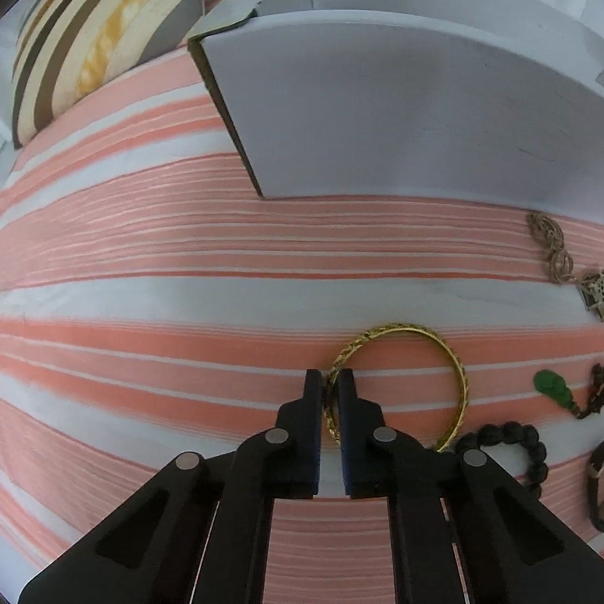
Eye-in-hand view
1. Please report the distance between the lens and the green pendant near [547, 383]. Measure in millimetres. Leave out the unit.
113
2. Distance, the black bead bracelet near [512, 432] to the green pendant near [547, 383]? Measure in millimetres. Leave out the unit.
34
